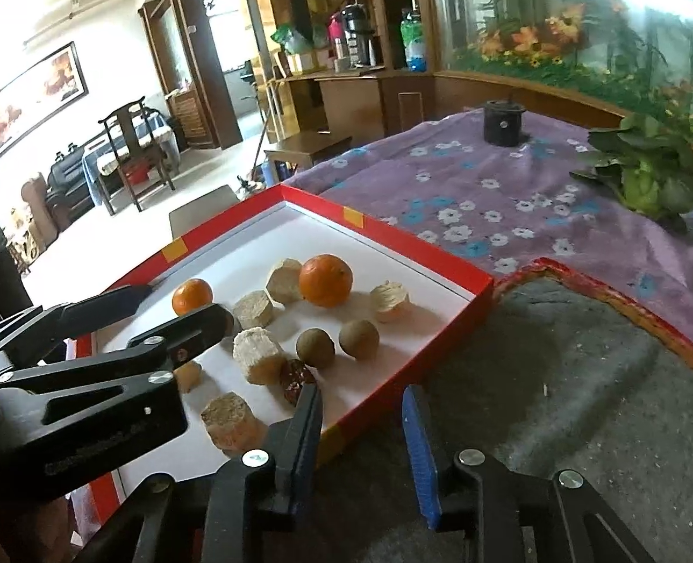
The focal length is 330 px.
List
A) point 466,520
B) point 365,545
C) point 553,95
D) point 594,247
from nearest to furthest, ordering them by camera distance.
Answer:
point 466,520 < point 365,545 < point 594,247 < point 553,95

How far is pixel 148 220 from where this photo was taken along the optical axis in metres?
2.321

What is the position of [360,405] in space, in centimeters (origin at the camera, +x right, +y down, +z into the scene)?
(0.6, 5.4, 13.7)

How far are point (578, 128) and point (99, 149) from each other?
11.381 ft

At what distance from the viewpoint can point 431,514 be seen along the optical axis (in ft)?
0.199

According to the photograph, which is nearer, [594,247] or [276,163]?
[594,247]

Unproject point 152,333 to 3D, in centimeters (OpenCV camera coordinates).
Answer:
(-7.2, 1.8, 10.7)

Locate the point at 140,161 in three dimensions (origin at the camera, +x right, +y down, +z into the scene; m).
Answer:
(-1.893, -1.152, 2.493)

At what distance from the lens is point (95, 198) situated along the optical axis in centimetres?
268.1

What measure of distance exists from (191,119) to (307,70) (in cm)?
255.3

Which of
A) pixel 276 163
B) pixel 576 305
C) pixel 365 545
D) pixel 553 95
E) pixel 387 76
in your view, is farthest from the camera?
pixel 276 163

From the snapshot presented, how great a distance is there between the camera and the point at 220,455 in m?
0.153

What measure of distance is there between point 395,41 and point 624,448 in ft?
5.409

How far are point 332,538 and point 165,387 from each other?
0.104m

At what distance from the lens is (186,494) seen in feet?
0.204

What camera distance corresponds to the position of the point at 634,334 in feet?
0.519

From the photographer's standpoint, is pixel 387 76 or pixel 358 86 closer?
pixel 387 76

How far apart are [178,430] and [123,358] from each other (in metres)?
0.031

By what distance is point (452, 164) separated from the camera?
387 millimetres

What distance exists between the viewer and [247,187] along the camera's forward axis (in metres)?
1.890

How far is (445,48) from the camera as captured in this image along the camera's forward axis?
44.77 inches

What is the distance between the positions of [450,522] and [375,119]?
158.9 cm

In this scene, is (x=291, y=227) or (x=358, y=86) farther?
(x=358, y=86)
